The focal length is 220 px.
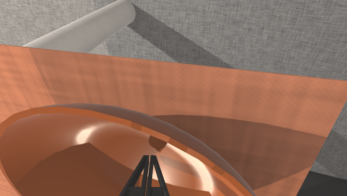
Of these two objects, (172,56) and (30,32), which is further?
(30,32)

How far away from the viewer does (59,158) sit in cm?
15.2

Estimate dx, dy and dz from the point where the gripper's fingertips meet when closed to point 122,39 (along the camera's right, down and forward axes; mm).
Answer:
(-194, -280, 782)

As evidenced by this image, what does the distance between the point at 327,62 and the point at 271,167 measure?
2.602 feet

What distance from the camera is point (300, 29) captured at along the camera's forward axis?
0.711 metres

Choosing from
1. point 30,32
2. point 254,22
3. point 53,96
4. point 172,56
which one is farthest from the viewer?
point 30,32

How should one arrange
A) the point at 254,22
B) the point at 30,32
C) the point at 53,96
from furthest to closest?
1. the point at 30,32
2. the point at 254,22
3. the point at 53,96

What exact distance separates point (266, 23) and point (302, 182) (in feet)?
2.345

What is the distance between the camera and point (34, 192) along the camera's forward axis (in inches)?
6.05

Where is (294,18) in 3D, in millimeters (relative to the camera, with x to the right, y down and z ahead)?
(379, -250, 699)

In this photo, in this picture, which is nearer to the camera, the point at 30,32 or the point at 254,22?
the point at 254,22

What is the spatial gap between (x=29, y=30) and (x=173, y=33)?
2.287 feet

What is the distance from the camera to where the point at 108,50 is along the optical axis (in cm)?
97.0

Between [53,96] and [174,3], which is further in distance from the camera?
[174,3]

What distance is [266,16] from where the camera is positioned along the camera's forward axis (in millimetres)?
717

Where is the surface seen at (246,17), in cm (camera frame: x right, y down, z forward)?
(24.3, -26.9, 73.5)

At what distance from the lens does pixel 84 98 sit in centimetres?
13.1

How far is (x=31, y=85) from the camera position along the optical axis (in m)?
0.138

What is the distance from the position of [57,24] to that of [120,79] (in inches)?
40.38

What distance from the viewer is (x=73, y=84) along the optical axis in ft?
0.418

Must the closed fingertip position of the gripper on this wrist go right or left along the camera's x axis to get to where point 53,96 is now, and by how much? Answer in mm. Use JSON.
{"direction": "left", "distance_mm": 61}

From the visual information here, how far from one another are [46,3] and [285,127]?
3.557ft

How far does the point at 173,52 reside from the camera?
885 millimetres

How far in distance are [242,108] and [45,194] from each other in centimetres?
15.0

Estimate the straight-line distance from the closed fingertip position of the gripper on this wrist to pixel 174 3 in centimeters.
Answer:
74.0

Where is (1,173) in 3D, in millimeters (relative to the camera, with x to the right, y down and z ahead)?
(-184, 81, 238)
